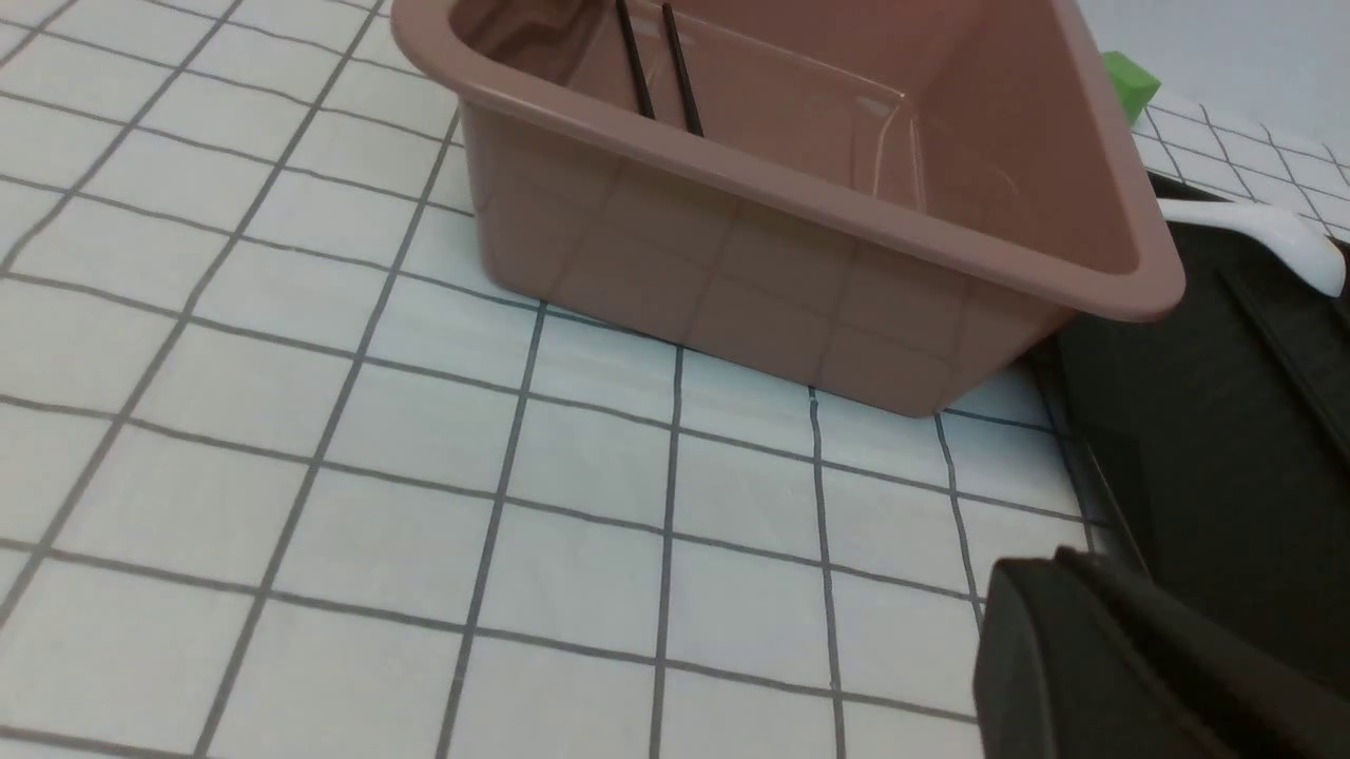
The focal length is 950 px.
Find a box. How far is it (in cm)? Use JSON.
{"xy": [803, 273], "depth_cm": 27.4}
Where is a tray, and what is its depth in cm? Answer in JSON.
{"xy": [1213, 423], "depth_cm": 37.1}
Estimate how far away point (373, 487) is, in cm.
24.7
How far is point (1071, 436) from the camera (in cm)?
35.3
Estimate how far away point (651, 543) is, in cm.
26.2
